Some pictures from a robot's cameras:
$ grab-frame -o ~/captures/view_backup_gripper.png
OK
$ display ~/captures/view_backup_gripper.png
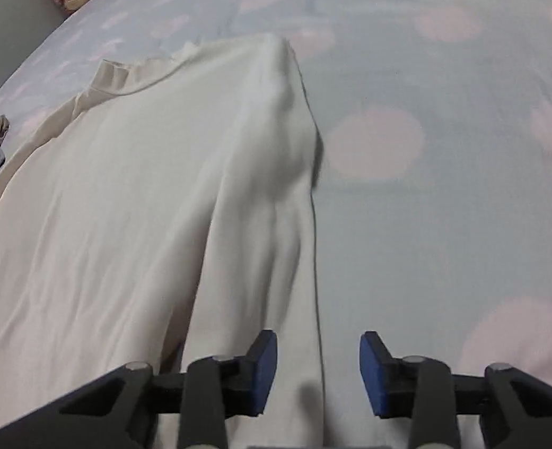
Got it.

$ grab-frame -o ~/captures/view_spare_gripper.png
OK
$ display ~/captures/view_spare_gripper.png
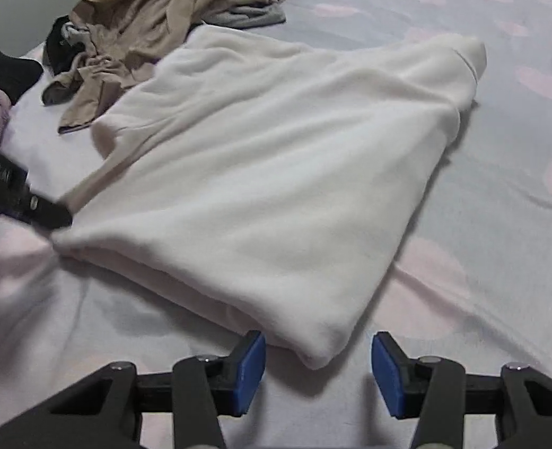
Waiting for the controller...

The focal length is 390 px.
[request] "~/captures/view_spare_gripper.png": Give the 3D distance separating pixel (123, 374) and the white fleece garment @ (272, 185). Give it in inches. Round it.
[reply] 5 inches.
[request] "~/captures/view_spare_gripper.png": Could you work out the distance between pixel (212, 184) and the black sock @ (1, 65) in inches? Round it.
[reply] 22 inches.
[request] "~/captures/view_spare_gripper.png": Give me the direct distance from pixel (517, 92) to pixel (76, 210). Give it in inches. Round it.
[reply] 16 inches.
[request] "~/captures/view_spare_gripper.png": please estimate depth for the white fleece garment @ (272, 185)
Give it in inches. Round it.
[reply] 7 inches.
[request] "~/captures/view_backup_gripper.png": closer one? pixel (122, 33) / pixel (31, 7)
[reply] Pixel (122, 33).
